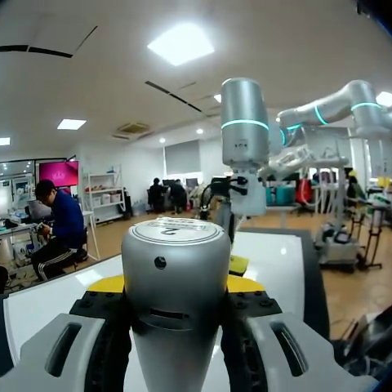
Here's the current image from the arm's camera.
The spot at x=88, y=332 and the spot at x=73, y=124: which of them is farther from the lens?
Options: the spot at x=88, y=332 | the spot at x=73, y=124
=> the spot at x=73, y=124
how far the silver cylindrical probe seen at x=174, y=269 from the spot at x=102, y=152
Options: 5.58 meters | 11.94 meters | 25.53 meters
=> 5.58 meters
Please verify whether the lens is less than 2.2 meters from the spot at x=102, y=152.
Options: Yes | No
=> No
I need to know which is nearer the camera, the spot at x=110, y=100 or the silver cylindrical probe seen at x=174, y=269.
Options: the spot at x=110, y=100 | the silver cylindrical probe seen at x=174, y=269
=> the silver cylindrical probe seen at x=174, y=269
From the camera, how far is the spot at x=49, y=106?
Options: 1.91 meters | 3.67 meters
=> 1.91 meters
